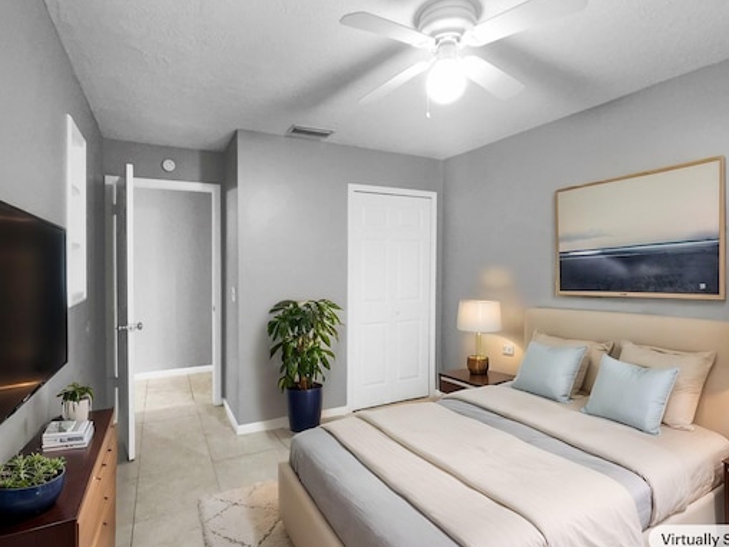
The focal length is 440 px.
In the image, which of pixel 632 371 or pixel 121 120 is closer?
pixel 632 371

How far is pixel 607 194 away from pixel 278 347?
2845 mm

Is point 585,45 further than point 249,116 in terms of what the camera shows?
No

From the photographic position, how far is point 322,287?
4.24m

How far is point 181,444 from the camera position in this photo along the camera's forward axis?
3623mm

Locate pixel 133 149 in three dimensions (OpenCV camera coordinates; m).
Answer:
(-2.15, -1.15, 4.12)

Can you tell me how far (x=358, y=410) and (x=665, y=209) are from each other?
309cm

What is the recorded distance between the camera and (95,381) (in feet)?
11.1

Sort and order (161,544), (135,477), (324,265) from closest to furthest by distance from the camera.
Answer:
1. (161,544)
2. (135,477)
3. (324,265)

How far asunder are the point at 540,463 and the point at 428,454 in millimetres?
502

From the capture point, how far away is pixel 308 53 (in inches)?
100

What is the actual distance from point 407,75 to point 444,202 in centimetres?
273

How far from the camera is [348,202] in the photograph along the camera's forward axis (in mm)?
4383

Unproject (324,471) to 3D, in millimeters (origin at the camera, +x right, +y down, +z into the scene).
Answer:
(-188, 929, 2020)

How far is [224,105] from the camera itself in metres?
3.27

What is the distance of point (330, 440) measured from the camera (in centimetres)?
234

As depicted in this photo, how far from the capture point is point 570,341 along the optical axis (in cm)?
326

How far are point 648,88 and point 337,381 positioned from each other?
3414 mm

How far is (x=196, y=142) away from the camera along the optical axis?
4168 millimetres

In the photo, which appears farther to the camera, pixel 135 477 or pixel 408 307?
pixel 408 307

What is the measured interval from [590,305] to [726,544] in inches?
65.1

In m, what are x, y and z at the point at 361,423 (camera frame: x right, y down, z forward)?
(-0.02, 0.87, 2.53)

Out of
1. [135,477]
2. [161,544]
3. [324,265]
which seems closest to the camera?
[161,544]
